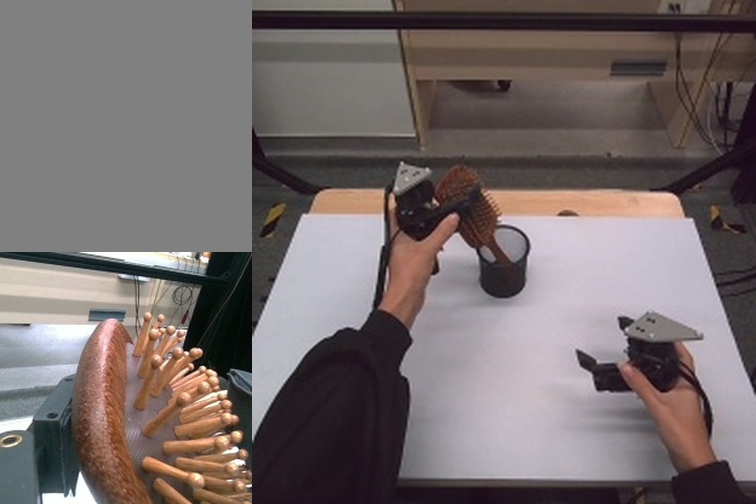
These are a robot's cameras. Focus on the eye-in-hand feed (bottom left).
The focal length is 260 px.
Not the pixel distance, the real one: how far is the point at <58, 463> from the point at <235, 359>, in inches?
About 61.0 in.
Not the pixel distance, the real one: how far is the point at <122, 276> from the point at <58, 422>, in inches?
About 52.3 in.
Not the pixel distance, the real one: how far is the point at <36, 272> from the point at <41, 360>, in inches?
About 23.7 in.
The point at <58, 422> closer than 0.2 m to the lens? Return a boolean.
true
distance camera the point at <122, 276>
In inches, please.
I'd say 51.2 in.
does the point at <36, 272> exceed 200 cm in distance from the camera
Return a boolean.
false
